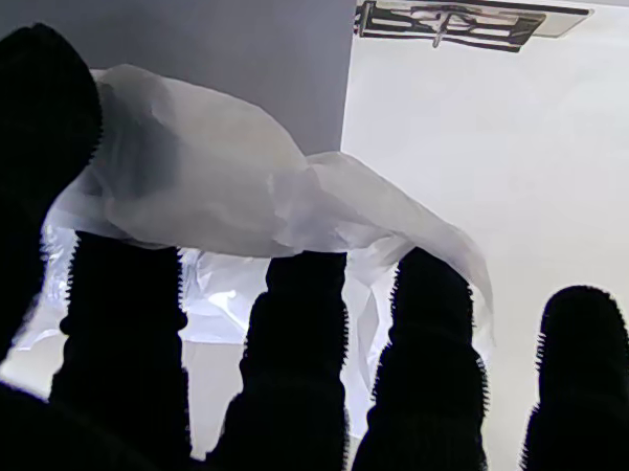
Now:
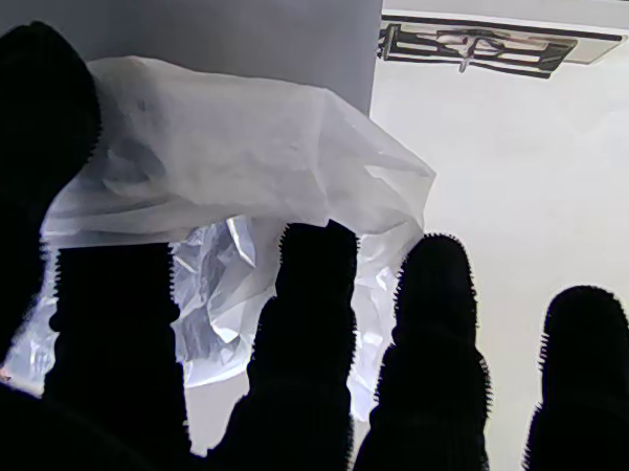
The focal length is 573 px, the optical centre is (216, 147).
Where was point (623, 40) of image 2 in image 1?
[589, 14]
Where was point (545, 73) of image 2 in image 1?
[515, 47]
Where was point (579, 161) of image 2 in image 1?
[548, 133]
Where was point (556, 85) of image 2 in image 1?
[525, 59]
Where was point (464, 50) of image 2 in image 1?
[437, 26]
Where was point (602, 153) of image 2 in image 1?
[570, 124]
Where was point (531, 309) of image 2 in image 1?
[501, 276]
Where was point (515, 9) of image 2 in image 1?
out of view
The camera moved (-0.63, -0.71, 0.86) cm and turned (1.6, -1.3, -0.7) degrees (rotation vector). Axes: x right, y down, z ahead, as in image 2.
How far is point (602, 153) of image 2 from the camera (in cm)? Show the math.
Same point in image 1: (570, 124)
Lens distortion: small
Without the rotation = (570, 124) rotated by (-1.6, 1.3, 0.7) degrees = (588, 144)
Disparity in x = 588 − 602 = -14 px
Pixels from centre = 588 − 216 = 372 px
Depth = (focal length × move right − pixels from centre × move ahead) / disparity = (573 × (-0.63) − 372 × 0.86) / (-14) = (-360.99 − 319.92) / (-14) = -680.91 / (-14) = 48.6 cm
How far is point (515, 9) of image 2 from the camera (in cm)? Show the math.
Same point in image 1: out of view, so can't triangulate
Estimated depth ≈ 50.6 cm
